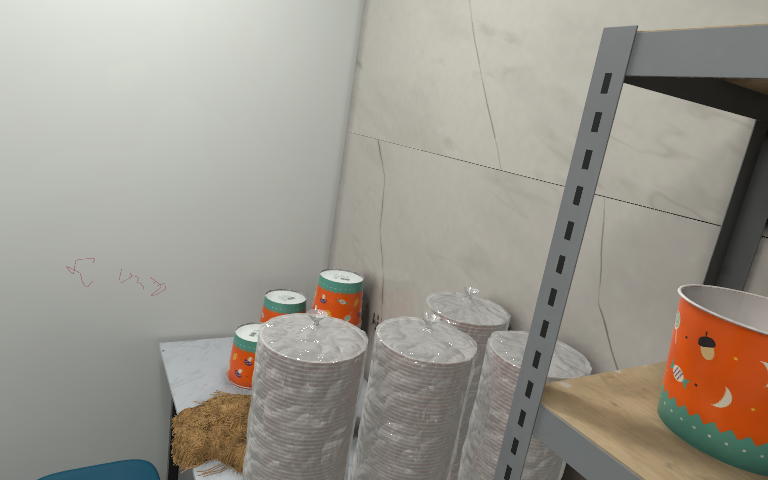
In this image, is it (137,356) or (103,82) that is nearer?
(103,82)

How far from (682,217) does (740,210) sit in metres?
0.086

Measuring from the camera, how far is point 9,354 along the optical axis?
1.541m

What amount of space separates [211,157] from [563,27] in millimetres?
1134

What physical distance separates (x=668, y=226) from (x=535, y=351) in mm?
418

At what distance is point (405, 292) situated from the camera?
1.511 metres

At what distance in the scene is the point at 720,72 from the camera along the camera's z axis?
0.419m

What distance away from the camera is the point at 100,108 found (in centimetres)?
147.5

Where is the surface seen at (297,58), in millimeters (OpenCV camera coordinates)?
(-290, -608, 1709)

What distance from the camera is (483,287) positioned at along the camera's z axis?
48.00 inches

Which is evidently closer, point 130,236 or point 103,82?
point 103,82

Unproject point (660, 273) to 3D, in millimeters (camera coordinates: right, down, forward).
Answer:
(460, 56, 848)

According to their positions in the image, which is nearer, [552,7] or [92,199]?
[552,7]

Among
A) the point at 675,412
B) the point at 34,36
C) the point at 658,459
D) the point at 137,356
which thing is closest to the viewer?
the point at 658,459

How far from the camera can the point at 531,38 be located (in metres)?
1.100

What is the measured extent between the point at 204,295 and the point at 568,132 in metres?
1.324

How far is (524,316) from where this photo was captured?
1.105 meters

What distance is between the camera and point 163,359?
5.349 feet

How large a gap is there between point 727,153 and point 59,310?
5.751 ft

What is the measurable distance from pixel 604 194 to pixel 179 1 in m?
1.303

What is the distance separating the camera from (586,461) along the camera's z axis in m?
0.523

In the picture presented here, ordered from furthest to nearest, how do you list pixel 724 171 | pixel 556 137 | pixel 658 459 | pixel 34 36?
pixel 34 36 > pixel 556 137 > pixel 724 171 > pixel 658 459

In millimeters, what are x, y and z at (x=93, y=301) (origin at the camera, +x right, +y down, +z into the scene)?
(-919, 195, 1614)
